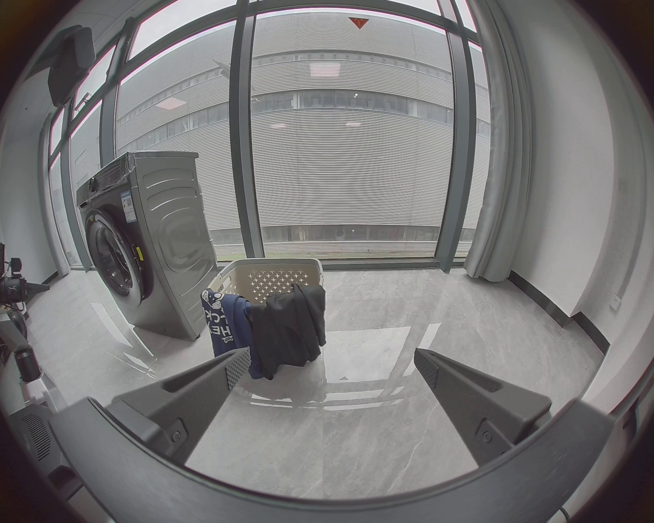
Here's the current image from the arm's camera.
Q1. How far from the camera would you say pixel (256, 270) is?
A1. 720 millimeters

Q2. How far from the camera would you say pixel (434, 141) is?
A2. 993 millimeters

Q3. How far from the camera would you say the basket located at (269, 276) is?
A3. 732 millimeters

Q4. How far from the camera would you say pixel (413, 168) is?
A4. 1087 millimeters

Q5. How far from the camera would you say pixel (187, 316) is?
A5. 658 millimeters

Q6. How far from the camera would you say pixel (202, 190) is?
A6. 1081 millimeters

